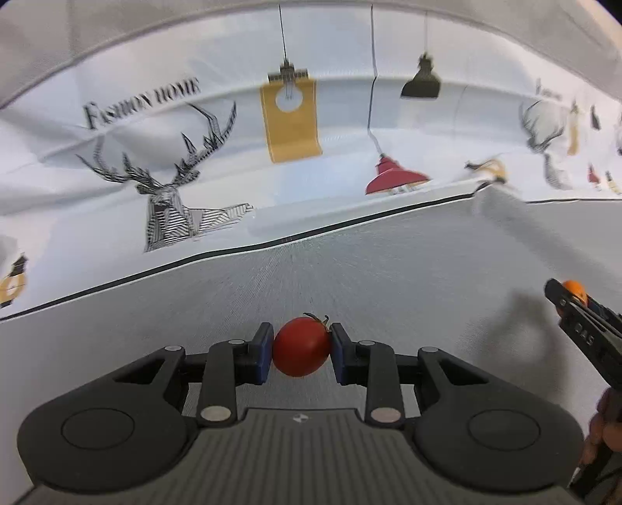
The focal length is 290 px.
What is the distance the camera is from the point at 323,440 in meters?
0.05

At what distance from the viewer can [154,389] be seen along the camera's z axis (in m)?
0.06

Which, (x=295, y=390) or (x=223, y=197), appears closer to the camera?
(x=295, y=390)

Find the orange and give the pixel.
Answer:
(575,289)

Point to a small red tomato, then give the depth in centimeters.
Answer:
(300, 346), 12.8 centimeters

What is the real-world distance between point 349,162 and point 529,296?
0.25 metres

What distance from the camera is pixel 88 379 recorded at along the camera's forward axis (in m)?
0.17

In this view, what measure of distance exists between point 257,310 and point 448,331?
0.15 meters

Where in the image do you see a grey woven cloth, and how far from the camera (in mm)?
(388, 280), 235 mm

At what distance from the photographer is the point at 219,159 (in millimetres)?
301

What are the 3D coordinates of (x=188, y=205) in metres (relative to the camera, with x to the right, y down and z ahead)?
(-0.119, -0.056, 0.281)

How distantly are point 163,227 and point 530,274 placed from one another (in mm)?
387

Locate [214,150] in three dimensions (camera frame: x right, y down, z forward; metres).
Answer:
(-0.098, -0.121, 0.293)

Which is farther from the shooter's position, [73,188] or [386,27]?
[73,188]

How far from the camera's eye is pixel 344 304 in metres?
0.22

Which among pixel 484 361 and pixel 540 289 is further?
pixel 540 289

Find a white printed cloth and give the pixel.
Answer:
(233, 163)

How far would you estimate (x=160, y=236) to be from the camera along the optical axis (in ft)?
0.85

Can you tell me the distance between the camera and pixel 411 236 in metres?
0.26

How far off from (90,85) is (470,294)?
418 mm

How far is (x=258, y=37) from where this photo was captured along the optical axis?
0.22 metres
